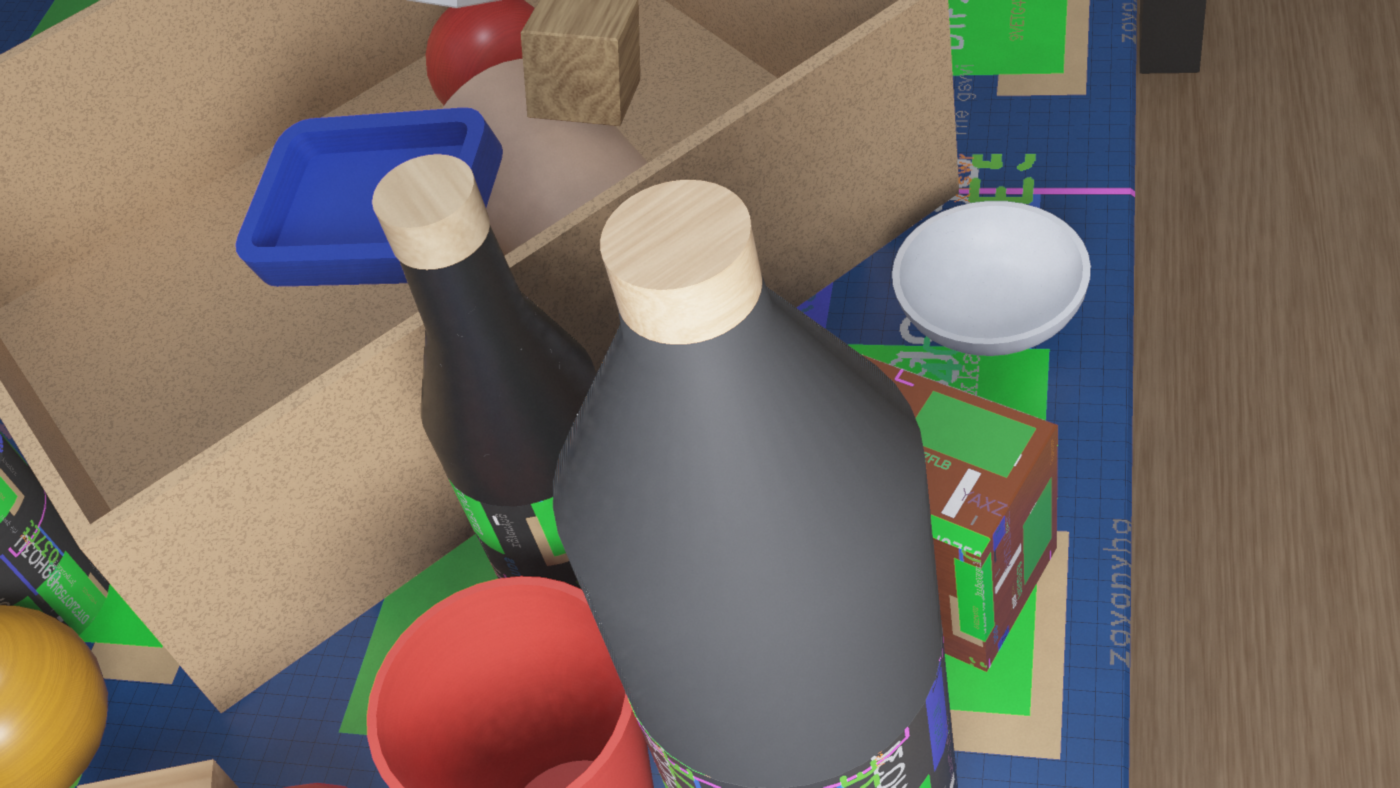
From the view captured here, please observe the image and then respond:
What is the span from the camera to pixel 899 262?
68.2 centimetres

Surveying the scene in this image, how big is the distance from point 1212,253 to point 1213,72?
0.988 ft

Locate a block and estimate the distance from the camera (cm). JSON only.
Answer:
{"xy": [581, 60], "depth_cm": 66.1}

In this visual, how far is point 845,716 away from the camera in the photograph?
378mm

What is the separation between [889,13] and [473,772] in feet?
1.117

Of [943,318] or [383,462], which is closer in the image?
[383,462]

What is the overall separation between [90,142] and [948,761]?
545 mm

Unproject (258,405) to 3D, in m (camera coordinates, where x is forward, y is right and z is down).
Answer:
(0.725, -0.204, 0.005)

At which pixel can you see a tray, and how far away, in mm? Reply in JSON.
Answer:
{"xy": [336, 185], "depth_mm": 699}

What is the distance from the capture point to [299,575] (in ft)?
1.999

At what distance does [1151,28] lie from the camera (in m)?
1.858

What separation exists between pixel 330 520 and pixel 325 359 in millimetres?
153

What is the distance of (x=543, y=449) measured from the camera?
0.503 metres

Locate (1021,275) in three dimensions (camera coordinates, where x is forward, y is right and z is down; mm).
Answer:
(695, 142, -52)

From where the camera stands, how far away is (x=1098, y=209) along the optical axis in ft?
2.353

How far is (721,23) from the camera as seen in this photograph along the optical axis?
0.825 metres

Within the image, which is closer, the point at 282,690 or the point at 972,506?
the point at 972,506

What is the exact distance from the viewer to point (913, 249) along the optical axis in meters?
0.691

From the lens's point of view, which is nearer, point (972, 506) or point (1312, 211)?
point (972, 506)
